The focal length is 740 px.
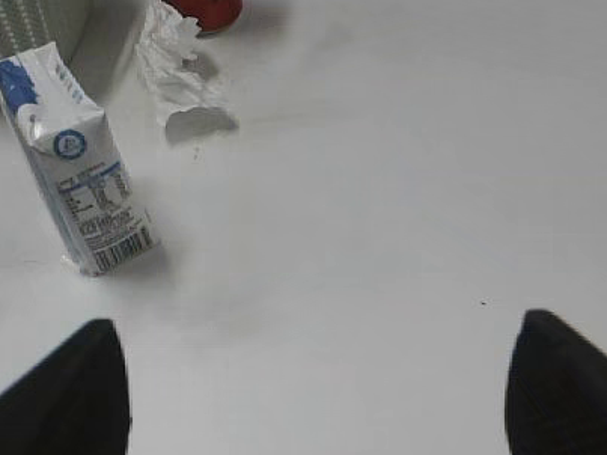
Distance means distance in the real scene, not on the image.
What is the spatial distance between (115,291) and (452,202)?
0.20 m

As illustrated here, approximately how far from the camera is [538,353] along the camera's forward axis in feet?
0.35

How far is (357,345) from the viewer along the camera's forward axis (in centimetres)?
38.0

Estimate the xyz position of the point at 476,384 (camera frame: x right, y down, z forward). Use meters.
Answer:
(0.086, 0.078, 0.364)

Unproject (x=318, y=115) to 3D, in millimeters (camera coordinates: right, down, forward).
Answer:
(10, -73, 479)

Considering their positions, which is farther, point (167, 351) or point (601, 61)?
point (601, 61)

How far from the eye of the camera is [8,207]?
1.476ft

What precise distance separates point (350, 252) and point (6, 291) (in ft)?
0.62

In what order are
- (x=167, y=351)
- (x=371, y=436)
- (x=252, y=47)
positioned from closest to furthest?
1. (x=371, y=436)
2. (x=167, y=351)
3. (x=252, y=47)

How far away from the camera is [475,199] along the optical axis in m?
0.43

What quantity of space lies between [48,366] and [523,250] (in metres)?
0.34

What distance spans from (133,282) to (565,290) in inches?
9.24

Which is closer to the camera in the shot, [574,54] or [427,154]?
[427,154]

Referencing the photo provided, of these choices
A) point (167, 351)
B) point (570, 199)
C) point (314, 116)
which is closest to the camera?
point (167, 351)

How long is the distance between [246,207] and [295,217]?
0.03m

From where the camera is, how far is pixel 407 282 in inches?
15.78

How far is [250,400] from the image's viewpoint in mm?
367

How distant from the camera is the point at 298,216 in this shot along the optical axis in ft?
1.42

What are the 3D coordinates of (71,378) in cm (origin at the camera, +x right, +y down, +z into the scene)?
(-3.0, 1.9, 9.7)

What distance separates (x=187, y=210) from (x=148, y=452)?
144mm

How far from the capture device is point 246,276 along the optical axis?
0.41 meters

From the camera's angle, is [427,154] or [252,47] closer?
[427,154]

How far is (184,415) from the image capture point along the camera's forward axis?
0.36 meters
